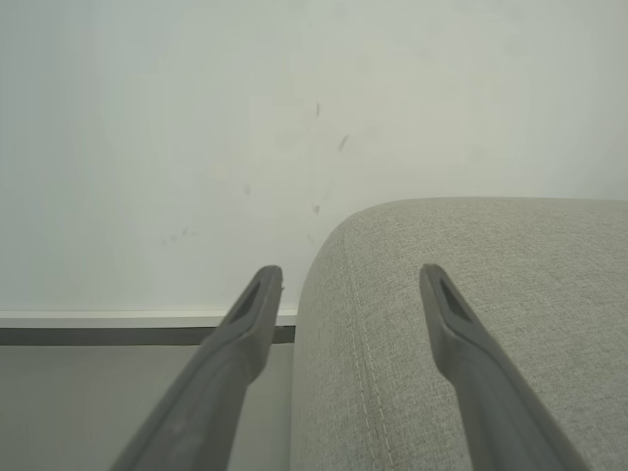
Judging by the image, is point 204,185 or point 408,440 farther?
point 204,185

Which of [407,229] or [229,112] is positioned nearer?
[407,229]

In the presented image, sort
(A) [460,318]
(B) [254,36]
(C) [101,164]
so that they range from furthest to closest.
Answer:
(C) [101,164], (B) [254,36], (A) [460,318]

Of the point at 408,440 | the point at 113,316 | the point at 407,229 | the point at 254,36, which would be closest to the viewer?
the point at 408,440

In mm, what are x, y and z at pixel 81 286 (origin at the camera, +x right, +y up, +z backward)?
(-344, -78, -559)

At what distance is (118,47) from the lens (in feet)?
1.31

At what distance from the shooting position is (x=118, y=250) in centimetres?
52.3

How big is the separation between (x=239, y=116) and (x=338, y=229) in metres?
0.20

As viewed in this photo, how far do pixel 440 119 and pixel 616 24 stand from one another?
0.22 meters

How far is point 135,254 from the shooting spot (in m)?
0.53

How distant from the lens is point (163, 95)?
42.0 cm

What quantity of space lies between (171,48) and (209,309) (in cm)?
35.8

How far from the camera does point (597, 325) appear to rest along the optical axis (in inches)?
5.72

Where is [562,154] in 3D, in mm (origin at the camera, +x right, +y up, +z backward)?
(325, 109, -425)

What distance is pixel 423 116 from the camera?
0.41m

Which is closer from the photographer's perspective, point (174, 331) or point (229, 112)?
point (229, 112)

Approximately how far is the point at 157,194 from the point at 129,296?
0.19 meters

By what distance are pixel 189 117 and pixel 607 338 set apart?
0.44 metres

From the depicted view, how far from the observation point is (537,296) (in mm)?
167

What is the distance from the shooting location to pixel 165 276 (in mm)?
543

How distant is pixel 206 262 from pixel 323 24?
0.34 metres

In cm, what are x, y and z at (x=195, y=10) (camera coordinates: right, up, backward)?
(-11.6, 22.3, -38.0)

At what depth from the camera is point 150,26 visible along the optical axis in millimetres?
388
